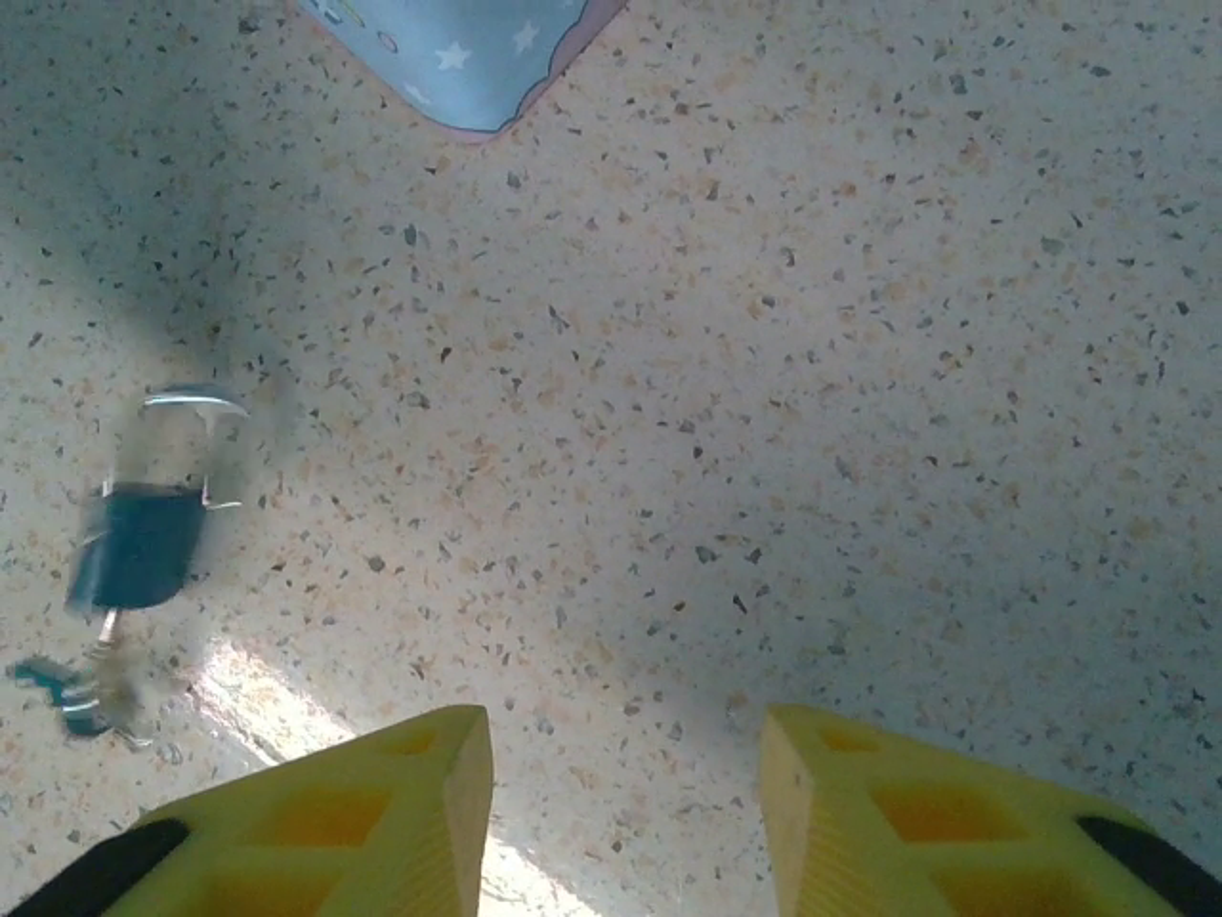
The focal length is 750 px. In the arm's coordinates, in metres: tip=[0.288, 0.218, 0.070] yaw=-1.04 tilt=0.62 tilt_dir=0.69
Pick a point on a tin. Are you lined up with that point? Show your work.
Tin: pixel (480, 46)
Where the gripper would land if it went straight down: (655, 680)
Gap right in the picture ≈ -0.031 m
Gap up in the picture ≈ 0.125 m
Picture right, in the arm's axes = (cos(yaw), sin(yaw)) = (cos(-1.04), sin(-1.04)) = (0.506, -0.862)
Picture up, in the arm's axes = (-sin(yaw), cos(yaw)) = (0.862, 0.506)
Move = gap right × picture right + gap up × picture up = -0.031 × (0.506, -0.862) + 0.125 × (0.862, 0.506) = (0.092, 0.090) m
Goal = tip + move = (0.288, 0.218) + (0.092, 0.090) = (0.380, 0.308) m
Length of the move = √(0.092² + 0.090²) = 0.129 m
Lined up (within 0.02 m)? 0.129 ≥ 0.02, so no
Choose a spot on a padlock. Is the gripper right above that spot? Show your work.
Padlock: pixel (144, 541)
Where the gripper would land if it went straight down: (655, 680)
Gap right in the picture ≈ -0.103 m
Gap up in the picture ≈ 0.028 m
Picture right, in the arm's axes = (cos(yaw), sin(yaw)) = (cos(-1.04), sin(-1.04)) = (0.506, -0.862)
Picture up, in the arm's axes = (-sin(yaw), cos(yaw)) = (0.862, 0.506)
Move = gap right × picture right + gap up × picture up = -0.103 × (0.506, -0.862) + 0.028 × (0.862, 0.506) = (-0.028, 0.103) m
Goal = tip + move = (0.288, 0.218) + (-0.028, 0.103) = (0.260, 0.321) m
Length of the move = √((-0.028)² + 0.103²) = 0.107 m
Lined up (within 0.02 m)? 0.107 ≥ 0.02, so no
